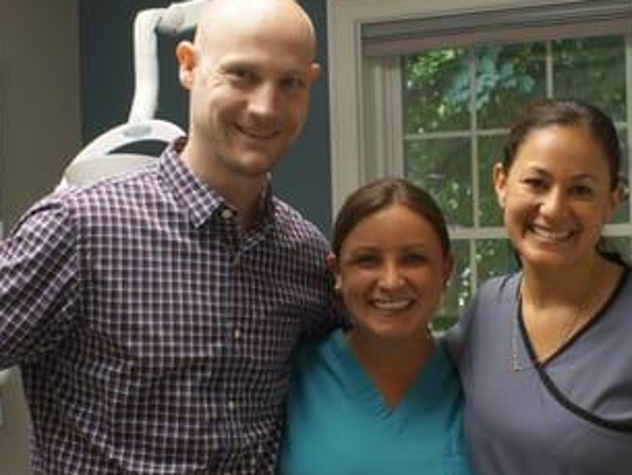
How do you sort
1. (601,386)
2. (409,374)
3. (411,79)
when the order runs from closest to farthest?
(601,386), (409,374), (411,79)

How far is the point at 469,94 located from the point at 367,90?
0.32 meters

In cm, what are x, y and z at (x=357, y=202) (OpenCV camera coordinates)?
(6, -5, 149)

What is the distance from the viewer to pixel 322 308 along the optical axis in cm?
157

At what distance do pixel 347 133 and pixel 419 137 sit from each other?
0.85 feet

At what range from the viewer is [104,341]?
137 centimetres

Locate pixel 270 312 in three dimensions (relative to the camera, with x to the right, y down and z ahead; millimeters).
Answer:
(-60, 99, 1469)

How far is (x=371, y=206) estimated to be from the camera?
148 cm

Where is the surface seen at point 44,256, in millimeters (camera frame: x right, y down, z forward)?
(-322, 22, 1325)

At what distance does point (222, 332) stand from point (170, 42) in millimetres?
2481

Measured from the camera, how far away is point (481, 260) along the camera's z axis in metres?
3.55

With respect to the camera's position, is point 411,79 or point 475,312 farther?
point 411,79

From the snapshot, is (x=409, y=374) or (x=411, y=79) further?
(x=411, y=79)

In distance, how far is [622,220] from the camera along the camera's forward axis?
3272 millimetres

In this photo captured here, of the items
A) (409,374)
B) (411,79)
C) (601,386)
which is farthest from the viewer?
(411,79)

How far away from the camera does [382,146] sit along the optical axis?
143 inches

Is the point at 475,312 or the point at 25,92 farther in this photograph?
the point at 25,92

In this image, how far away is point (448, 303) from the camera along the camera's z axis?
3.64 meters

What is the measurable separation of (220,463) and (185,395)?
0.32ft

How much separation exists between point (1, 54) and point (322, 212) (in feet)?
3.79

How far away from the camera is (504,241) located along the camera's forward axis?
3.50 metres

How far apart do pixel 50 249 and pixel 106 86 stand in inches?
106

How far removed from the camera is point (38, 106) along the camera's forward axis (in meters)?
3.79
